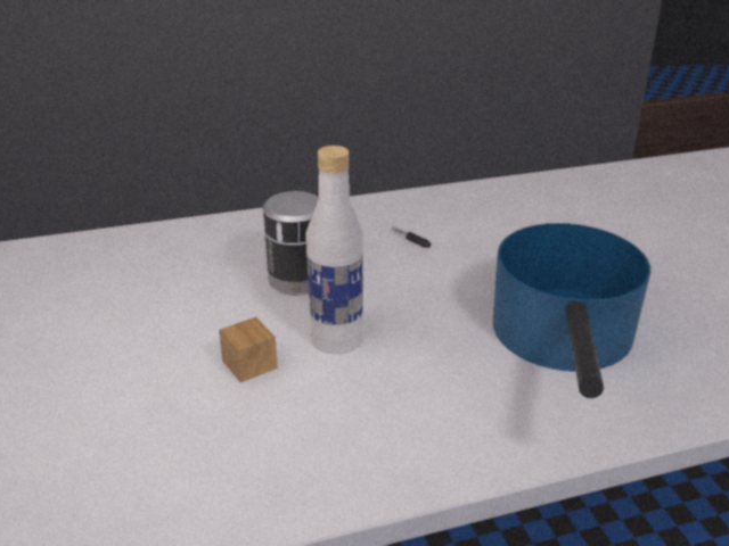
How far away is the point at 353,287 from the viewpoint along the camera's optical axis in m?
0.896

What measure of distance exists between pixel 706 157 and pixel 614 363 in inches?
25.16

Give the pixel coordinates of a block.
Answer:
(248, 349)

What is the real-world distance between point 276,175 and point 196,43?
11.24 inches

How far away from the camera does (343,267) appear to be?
0.876m

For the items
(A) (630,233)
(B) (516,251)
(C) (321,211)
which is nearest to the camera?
(C) (321,211)

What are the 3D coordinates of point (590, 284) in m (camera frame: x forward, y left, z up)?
(1.022, -0.279, -0.015)

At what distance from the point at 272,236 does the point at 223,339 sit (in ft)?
0.518

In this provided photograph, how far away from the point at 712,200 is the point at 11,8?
1114 millimetres

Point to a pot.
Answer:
(574, 275)

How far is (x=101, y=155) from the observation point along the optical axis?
1470mm

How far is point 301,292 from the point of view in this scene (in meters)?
1.030

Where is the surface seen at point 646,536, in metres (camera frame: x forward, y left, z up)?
(1.651, -0.564, -0.528)

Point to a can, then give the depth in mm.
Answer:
(288,240), 990 mm

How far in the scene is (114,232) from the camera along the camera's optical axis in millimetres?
1169

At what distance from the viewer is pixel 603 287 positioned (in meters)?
1.011

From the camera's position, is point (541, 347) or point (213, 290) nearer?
point (541, 347)

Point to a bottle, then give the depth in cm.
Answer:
[335, 259], 87.0 cm

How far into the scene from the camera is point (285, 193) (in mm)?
1027

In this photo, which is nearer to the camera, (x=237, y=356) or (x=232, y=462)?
(x=232, y=462)

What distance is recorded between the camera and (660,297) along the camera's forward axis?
3.384ft
